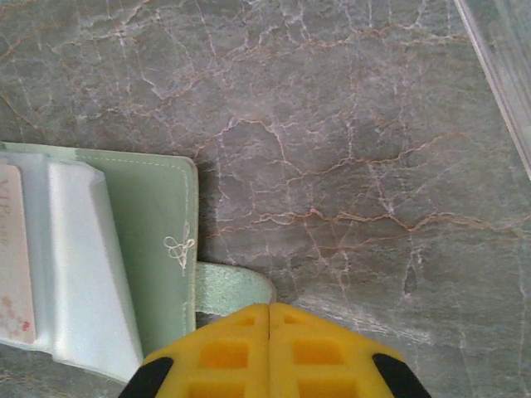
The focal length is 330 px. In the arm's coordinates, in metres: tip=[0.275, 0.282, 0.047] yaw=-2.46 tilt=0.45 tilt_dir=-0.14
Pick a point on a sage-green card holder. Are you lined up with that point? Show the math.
Sage-green card holder: at (152, 188)
Where the gripper would land: (295, 279)
Error right in the picture ≈ -0.057 m
Error up in the picture ≈ 0.033 m
Picture right, in the arm's axes = (cos(yaw), sin(yaw)) = (cos(-2.46), sin(-2.46)) = (-0.777, -0.630)
Picture up, in the arm's axes = (-sin(yaw), cos(yaw)) = (0.630, -0.777)
Move = error right × picture right + error up × picture up = -0.057 × (-0.777, -0.630) + 0.033 × (0.630, -0.777) = (0.065, 0.010) m
Target = tip + move = (0.275, 0.282) + (0.065, 0.010) = (0.340, 0.292) m
Distance to move = √(0.065² + 0.010²) = 0.066 m
Lined up (within 0.02 m)? 0.066 ≥ 0.02, so no
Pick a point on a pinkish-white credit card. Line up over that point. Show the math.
Pinkish-white credit card: at (17, 319)
Where the gripper would land: (295, 279)
Error right in the picture ≈ -0.132 m
Error up in the picture ≈ -0.031 m
Picture right, in the arm's axes = (cos(yaw), sin(yaw)) = (cos(-2.46), sin(-2.46)) = (-0.777, -0.630)
Picture up, in the arm's axes = (-sin(yaw), cos(yaw)) = (0.630, -0.777)
Move = error right × picture right + error up × picture up = -0.132 × (-0.777, -0.630) + (-0.031) × (0.630, -0.777) = (0.083, 0.107) m
Target = tip + move = (0.275, 0.282) + (0.083, 0.107) = (0.358, 0.389) m
Distance to move = √(0.083² + 0.107²) = 0.135 m
Lined up before the move (within 0.02 m)? 0.135 ≥ 0.02, so no
